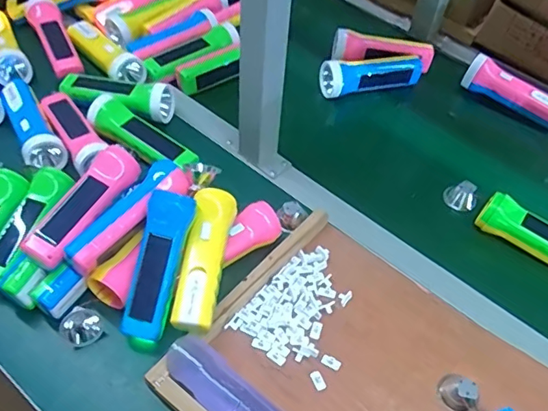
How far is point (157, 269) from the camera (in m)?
0.525
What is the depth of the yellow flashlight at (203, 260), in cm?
55.3
